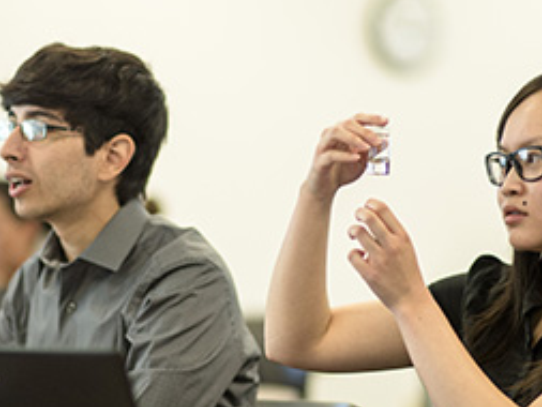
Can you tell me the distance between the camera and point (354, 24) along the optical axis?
252 inches

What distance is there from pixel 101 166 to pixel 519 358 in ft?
2.97

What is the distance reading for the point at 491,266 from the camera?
99.2 inches

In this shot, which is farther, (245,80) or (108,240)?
(245,80)

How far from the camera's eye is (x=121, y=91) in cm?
286

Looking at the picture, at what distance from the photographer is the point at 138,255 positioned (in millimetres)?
2725

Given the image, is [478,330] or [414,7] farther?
[414,7]

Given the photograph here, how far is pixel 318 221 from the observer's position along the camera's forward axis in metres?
2.43

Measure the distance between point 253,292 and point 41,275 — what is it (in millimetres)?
3405

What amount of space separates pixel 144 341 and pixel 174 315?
67mm

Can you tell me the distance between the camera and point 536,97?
2324 mm

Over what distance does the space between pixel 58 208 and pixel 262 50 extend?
3.51 meters

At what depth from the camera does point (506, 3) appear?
6.60 metres

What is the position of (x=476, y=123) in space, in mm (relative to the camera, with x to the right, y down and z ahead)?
(872, -340, 6514)

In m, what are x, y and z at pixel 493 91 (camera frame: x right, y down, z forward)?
(0.95, -0.48, 6.56)

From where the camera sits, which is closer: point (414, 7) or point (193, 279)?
point (193, 279)

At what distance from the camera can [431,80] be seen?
255 inches

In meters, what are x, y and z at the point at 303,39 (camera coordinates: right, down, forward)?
(0.13, -0.67, 6.31)

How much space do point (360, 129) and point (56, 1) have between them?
383 centimetres

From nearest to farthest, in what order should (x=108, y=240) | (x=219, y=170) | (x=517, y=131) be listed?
1. (x=517, y=131)
2. (x=108, y=240)
3. (x=219, y=170)

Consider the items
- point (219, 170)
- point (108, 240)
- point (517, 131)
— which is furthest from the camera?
point (219, 170)

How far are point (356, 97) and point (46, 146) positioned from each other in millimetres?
3700

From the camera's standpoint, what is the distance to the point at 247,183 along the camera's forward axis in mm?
6218
